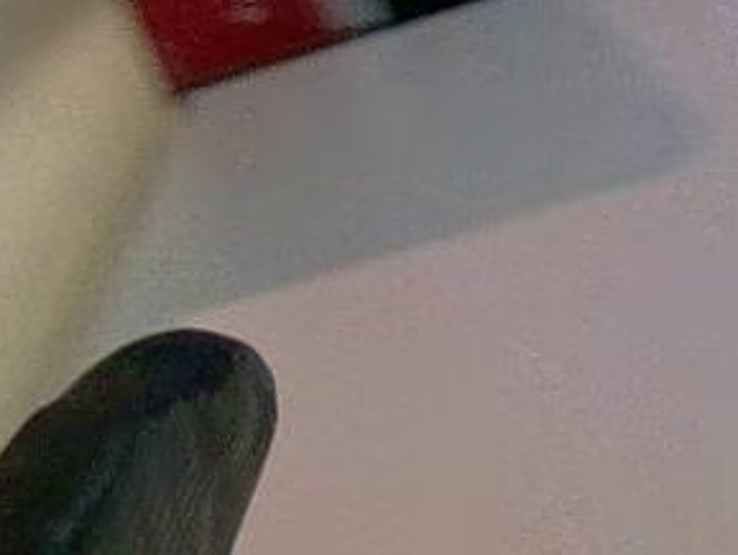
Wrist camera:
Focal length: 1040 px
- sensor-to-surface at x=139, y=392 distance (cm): 8.3
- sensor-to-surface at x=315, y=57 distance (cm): 76.6
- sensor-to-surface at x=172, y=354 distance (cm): 9.1
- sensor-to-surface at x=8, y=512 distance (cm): 6.9
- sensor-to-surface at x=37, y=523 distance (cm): 6.8
